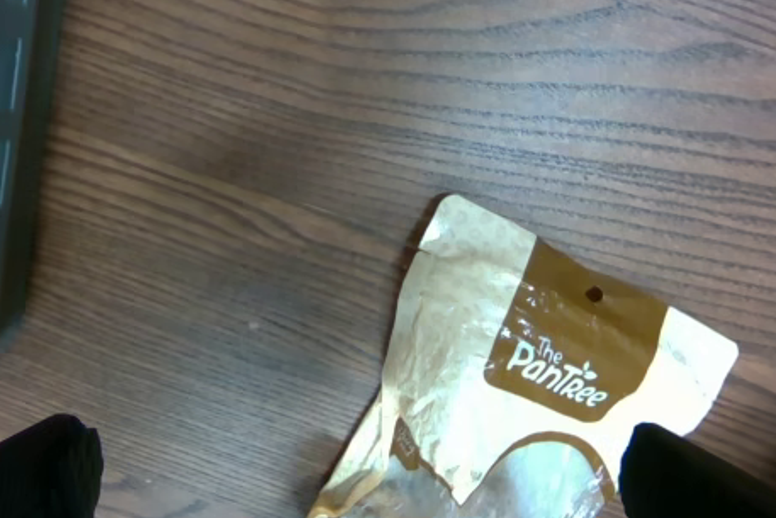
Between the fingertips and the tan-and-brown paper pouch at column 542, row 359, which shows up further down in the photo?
The fingertips
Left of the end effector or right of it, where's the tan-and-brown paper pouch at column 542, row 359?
Right
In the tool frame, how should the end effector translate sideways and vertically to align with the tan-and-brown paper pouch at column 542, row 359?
0.078m right and 0.067m down
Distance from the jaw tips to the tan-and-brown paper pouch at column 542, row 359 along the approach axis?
0.113m
